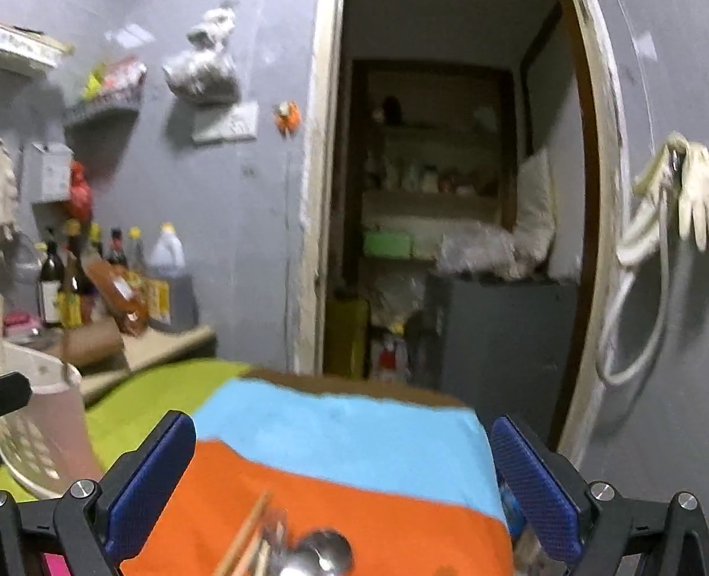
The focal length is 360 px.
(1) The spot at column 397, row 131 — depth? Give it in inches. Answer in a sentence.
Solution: Seen from the camera, the spot at column 397, row 131 lies at a depth of 76.5 in.
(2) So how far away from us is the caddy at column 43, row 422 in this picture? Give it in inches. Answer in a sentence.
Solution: Measured from the camera, the caddy at column 43, row 422 is 7.0 in away.
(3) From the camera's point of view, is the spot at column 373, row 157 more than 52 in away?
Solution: yes
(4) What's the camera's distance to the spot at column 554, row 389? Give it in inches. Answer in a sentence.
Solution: Along the camera's viewing axis, the spot at column 554, row 389 is 43.1 in out.
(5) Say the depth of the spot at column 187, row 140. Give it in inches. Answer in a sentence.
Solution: The distance between the lens and the spot at column 187, row 140 is 30.3 in.
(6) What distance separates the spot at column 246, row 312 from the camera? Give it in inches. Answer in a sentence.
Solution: From the lens, the spot at column 246, row 312 is about 31.7 in away.
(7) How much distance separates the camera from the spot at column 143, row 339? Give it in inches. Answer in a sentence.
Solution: The camera is separated from the spot at column 143, row 339 by 26.7 in.
